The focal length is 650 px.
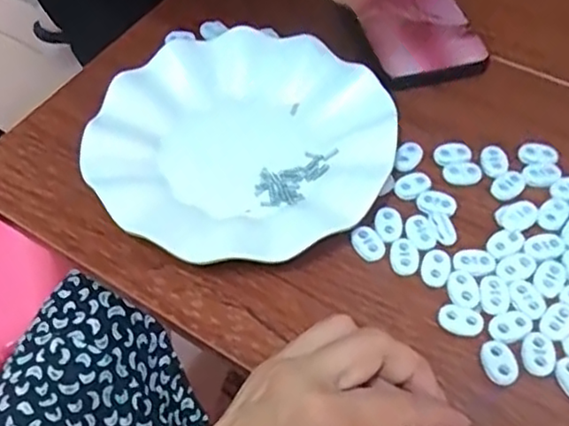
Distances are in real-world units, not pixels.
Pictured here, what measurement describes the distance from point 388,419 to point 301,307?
95 mm

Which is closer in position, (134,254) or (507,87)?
(134,254)

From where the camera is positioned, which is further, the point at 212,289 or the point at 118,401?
the point at 118,401

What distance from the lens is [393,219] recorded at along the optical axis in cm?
38.7

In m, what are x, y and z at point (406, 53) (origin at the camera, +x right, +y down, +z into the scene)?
(0.086, -0.113, 0.466)

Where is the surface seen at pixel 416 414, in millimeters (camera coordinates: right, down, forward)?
(59, 90, 295)

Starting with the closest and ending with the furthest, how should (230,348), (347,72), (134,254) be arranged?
(230,348), (134,254), (347,72)

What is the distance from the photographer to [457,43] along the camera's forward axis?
0.47m

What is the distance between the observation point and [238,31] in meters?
0.47

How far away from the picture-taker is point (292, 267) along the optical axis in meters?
0.38

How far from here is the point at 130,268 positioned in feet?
1.25

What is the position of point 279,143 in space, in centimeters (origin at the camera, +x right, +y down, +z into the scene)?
(-0.4, -4.5, 42.5)

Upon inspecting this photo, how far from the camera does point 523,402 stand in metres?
0.33

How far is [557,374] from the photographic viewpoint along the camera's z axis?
0.33 m

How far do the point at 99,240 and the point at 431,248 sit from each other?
0.20 meters

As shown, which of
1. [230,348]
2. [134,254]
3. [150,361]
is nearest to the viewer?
[230,348]

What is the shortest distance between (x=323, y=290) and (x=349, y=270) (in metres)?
0.02

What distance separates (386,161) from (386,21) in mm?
139

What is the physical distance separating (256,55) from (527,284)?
0.774 ft

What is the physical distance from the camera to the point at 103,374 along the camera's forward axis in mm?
468

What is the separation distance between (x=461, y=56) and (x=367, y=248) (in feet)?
0.59

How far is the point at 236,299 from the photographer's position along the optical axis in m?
0.36

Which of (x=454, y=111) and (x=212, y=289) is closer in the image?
(x=212, y=289)
